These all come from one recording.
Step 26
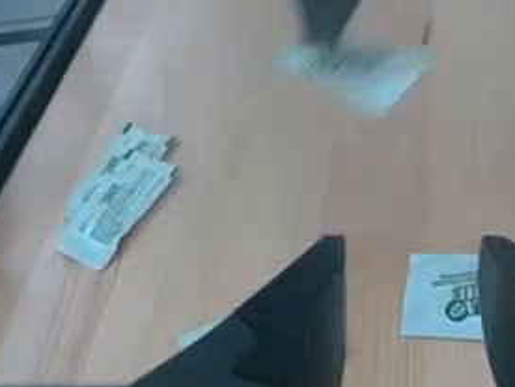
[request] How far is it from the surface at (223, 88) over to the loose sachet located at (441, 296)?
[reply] Around 17.9 cm.
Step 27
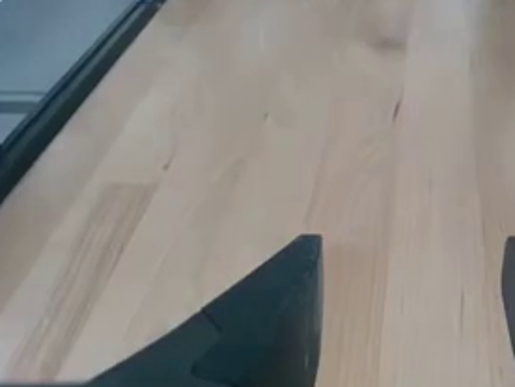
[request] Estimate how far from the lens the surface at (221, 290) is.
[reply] That's 30.9 cm.
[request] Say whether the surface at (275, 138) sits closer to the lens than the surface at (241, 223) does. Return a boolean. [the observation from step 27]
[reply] False
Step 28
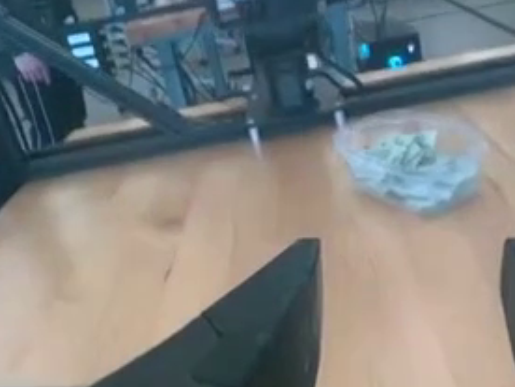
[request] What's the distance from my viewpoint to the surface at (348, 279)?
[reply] I'd estimate 44.6 cm.
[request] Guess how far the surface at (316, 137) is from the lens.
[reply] Looks like 72.7 cm.
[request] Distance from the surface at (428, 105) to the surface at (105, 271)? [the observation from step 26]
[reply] Best guess: 17.2 cm.
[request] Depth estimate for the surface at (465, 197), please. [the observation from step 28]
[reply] Somewhere near 50.3 cm.
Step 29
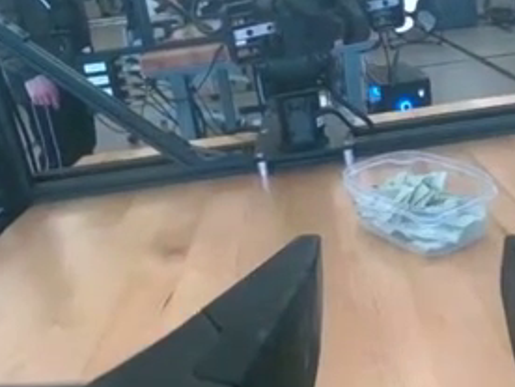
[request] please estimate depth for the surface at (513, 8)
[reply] About 453.3 cm from the camera.
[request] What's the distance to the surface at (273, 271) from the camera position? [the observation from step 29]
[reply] Roughly 9.0 cm from the viewpoint.
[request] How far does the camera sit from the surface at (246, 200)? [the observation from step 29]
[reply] 69.2 cm from the camera.
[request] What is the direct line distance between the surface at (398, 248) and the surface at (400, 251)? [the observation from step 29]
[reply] Approximately 0.8 cm.
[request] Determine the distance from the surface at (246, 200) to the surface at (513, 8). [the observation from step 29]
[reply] Around 459.7 cm.
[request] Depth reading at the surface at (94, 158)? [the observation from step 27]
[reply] 41.3 cm.
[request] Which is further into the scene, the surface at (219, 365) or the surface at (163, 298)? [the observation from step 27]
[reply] The surface at (163, 298) sits farther back.
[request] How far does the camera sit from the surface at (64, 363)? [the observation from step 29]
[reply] Looks like 46.0 cm.
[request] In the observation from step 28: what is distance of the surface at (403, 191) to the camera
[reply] Close to 51.7 cm.
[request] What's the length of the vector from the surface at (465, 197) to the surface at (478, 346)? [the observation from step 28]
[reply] It's about 18.4 cm.
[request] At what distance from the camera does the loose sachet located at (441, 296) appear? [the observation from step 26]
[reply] Looks like 22.9 cm.
